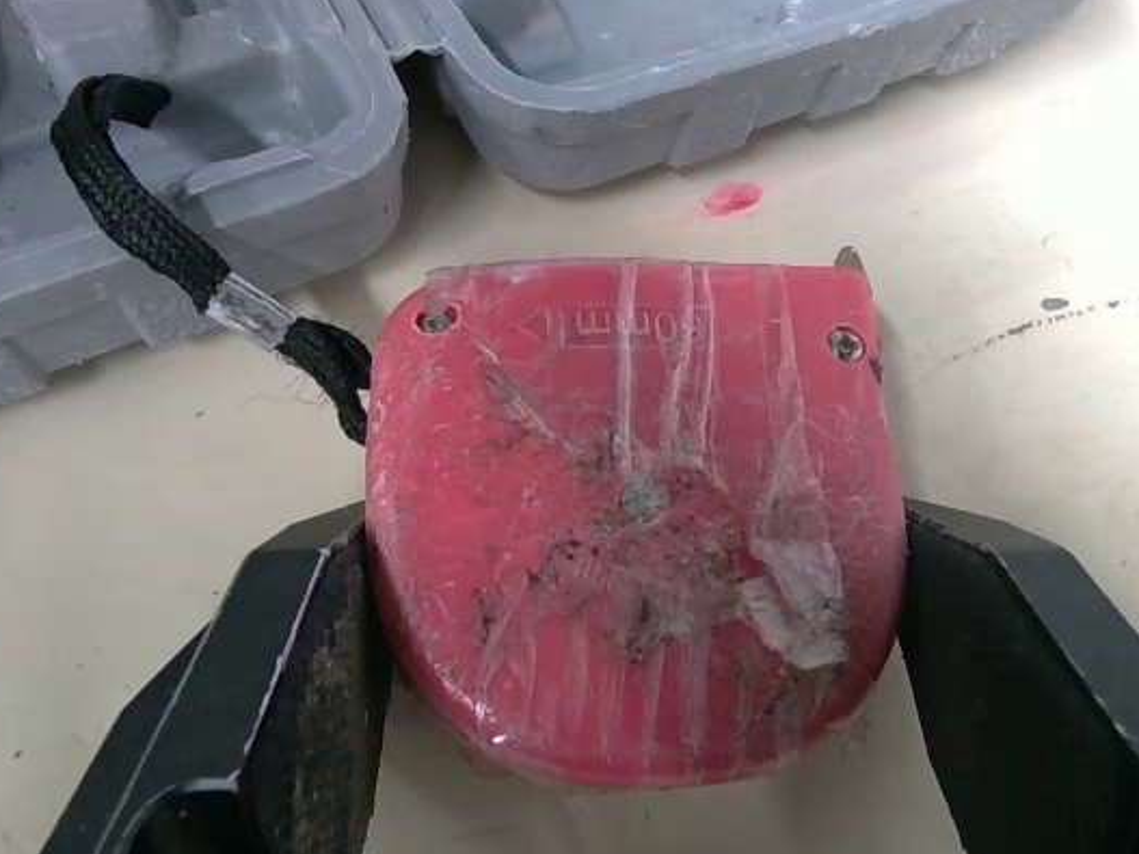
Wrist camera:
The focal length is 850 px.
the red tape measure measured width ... 6 cm
